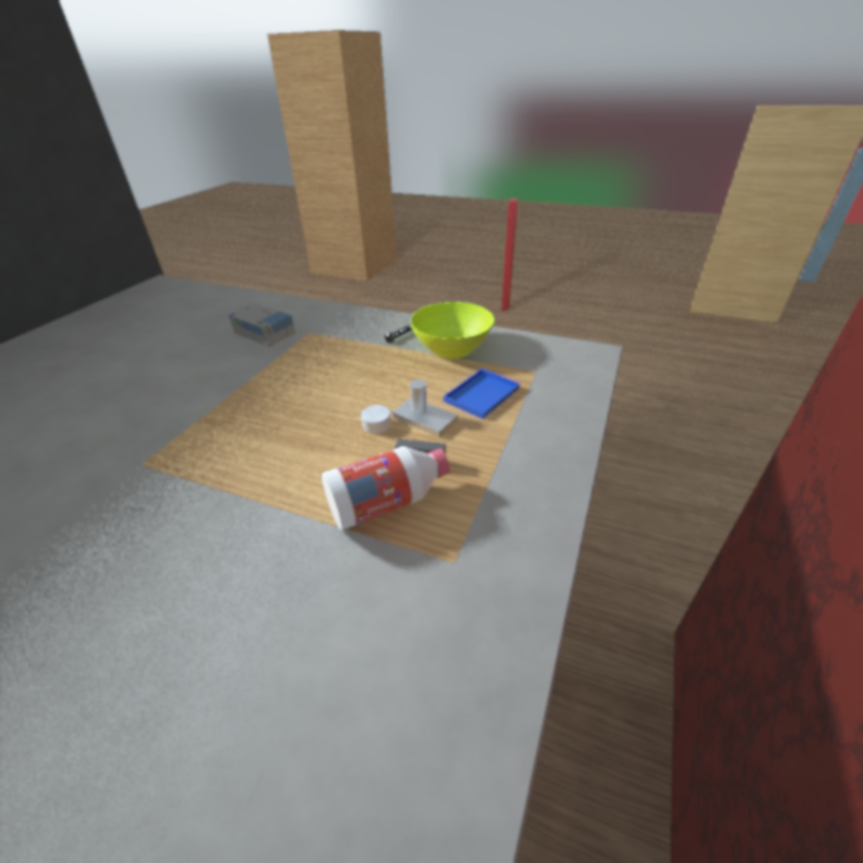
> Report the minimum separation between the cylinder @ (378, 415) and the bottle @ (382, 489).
0.089 metres
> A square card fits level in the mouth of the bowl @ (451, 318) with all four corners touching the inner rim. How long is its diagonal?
0.132 metres
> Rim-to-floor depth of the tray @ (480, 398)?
0.009 metres
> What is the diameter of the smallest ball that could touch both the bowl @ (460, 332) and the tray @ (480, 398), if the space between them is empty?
0.041 metres
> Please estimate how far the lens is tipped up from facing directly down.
52 deg
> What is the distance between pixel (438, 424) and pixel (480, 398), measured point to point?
0.094 metres
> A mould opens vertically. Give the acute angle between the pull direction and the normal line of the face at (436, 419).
1 deg
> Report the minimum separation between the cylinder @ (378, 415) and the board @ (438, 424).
0.007 metres
